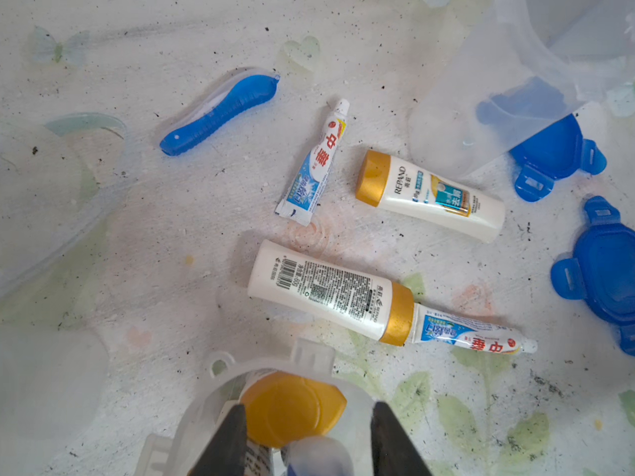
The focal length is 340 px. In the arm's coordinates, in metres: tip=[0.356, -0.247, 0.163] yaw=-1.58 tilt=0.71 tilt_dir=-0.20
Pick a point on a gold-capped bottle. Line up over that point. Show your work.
Gold-capped bottle: at (286, 412)
Where the gripper would land: (299, 398)
Offset right in the picture: about -0.005 m
Offset up in the picture: about -0.004 m
Picture right, in the arm's axes = (cos(yaw), sin(yaw)) = (cos(-1.58), sin(-1.58)) = (-0.009, -1.000)
Picture up, in the arm's axes = (-sin(yaw), cos(yaw)) = (1.000, -0.009)
Move = offset right * picture right + offset up * picture up = -0.005 * (-0.009, -1.000) + (-0.004) * (1.000, -0.009) = (-0.004, 0.005) m
Goal = tip + move = (0.356, -0.247) + (-0.004, 0.005) = (0.352, -0.242) m
Distance to move = sqrt((-0.004)^2 + 0.005^2) = 0.006 m
Lined up to begin with (within 0.02 m)? 0.006 < 0.02, so yes
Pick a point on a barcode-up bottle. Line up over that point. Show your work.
Barcode-up bottle: at (327, 289)
Where the gripper would land: (299, 398)
Offset right in the picture: about 0.030 m
Offset up in the picture: about 0.045 m
Picture right, in the arm's axes = (cos(yaw), sin(yaw)) = (cos(-1.58), sin(-1.58)) = (-0.009, -1.000)
Picture up, in the arm's axes = (-sin(yaw), cos(yaw)) = (1.000, -0.009)
Move = offset right * picture right + offset up * picture up = 0.030 * (-0.009, -1.000) + 0.045 * (1.000, -0.009) = (0.045, -0.030) m
Goal = tip + move = (0.356, -0.247) + (0.045, -0.030) = (0.401, -0.277) m
Distance to move = sqrt(0.045^2 + (-0.030)^2) = 0.054 m
Lined up to begin with (within 0.02 m)? 0.054 >= 0.02, so no
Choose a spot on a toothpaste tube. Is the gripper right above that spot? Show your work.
Toothpaste tube: at (472, 337)
Where the gripper would land: (299, 398)
Offset right in the picture: about 0.140 m
Offset up in the picture: about 0.014 m
Picture right, in the arm's axes = (cos(yaw), sin(yaw)) = (cos(-1.58), sin(-1.58)) = (-0.009, -1.000)
Picture up, in the arm's axes = (-sin(yaw), cos(yaw)) = (1.000, -0.009)
Move = offset right * picture right + offset up * picture up = 0.140 * (-0.009, -1.000) + 0.014 * (1.000, -0.009) = (0.013, -0.140) m
Goal = tip + move = (0.356, -0.247) + (0.013, -0.140) = (0.369, -0.387) m
Distance to move = sqrt(0.013^2 + (-0.140)^2) = 0.141 m
Lined up (within 0.02 m)? 0.141 >= 0.02, so no
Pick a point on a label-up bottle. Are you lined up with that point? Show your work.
Label-up bottle: at (431, 196)
Where the gripper would land: (299, 398)
Offset right in the picture: about 0.112 m
Offset up in the picture: about 0.112 m
Picture right, in the arm's axes = (cos(yaw), sin(yaw)) = (cos(-1.58), sin(-1.58)) = (-0.009, -1.000)
Picture up, in the arm's axes = (-sin(yaw), cos(yaw)) = (1.000, -0.009)
Move = offset right * picture right + offset up * picture up = 0.112 * (-0.009, -1.000) + 0.112 * (1.000, -0.009) = (0.111, -0.113) m
Goal = tip + move = (0.356, -0.247) + (0.111, -0.113) = (0.467, -0.360) m
Distance to move = sqrt(0.111^2 + (-0.113)^2) = 0.158 m
Lined up (within 0.02 m)? 0.158 >= 0.02, so no
